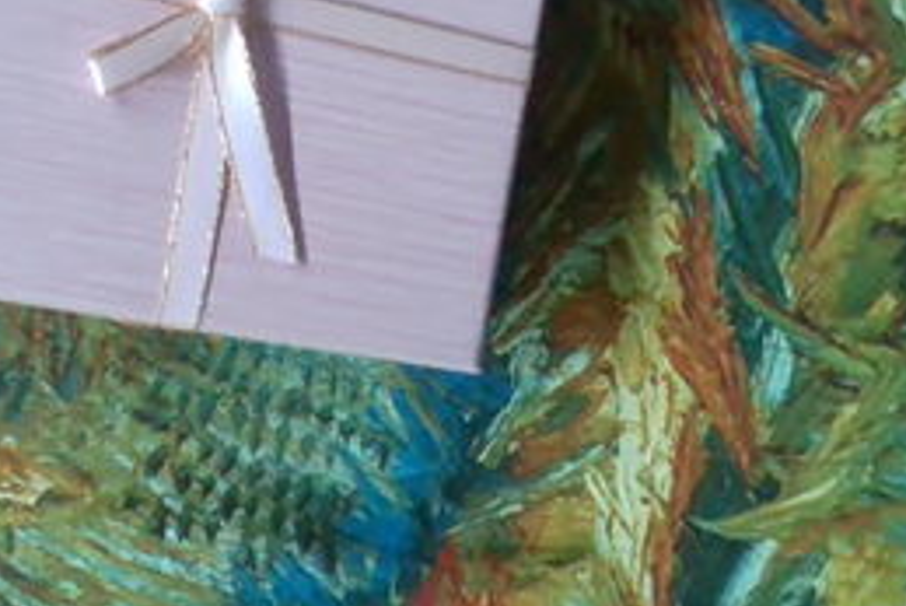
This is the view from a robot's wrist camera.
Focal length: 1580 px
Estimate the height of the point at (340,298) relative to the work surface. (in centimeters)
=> Approximately 6.3cm
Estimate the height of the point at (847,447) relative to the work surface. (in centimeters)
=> Approximately 0.0cm
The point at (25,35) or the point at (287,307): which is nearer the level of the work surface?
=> The point at (287,307)
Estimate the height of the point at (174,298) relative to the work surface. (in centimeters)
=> Approximately 7.6cm
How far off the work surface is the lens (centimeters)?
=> Approximately 42.5cm
